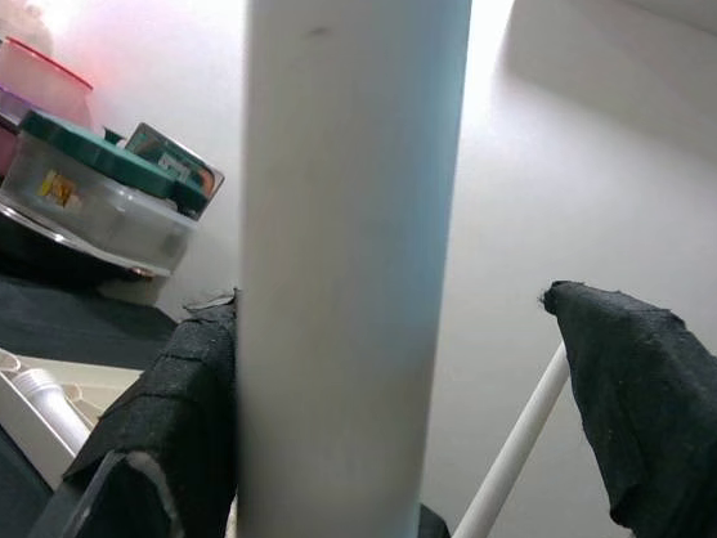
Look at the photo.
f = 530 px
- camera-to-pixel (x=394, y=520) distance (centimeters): 8.1
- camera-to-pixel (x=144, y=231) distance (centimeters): 104.2
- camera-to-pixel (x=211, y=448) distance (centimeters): 7.4
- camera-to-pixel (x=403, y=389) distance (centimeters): 7.5
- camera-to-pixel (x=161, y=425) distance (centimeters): 6.4
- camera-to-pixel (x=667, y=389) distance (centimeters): 6.6
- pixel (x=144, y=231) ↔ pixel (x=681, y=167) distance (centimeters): 100.3
